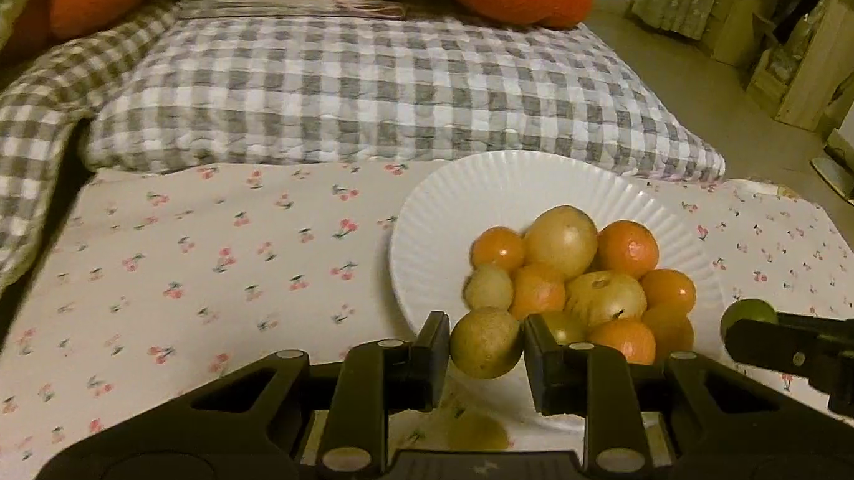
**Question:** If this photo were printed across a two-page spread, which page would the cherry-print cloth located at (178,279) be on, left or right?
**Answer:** Left.

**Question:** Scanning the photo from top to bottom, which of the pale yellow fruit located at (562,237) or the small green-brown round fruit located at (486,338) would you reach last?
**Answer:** The small green-brown round fruit.

